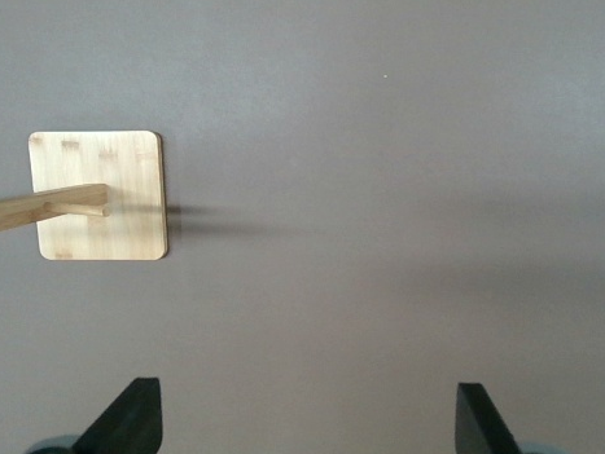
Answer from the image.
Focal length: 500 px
The camera's distance to the surface at (552, 149) comes out to 581 mm.
The camera depth at the surface at (371, 189) is 609 mm.
The camera sees the surface at (211, 362) at a depth of 666 mm.
The 3D distance between the surface at (446, 67) and the surface at (526, 282) comes to 283 mm.
Taking depth into account, the surface at (552, 149) and the surface at (201, 414) are 562 mm apart.
In this image, the depth of the surface at (526, 282) is roughly 611 mm.
The picture puts the surface at (201, 414) at a depth of 679 mm.
The distance of the surface at (371, 189) from the surface at (211, 362) is about 306 mm.
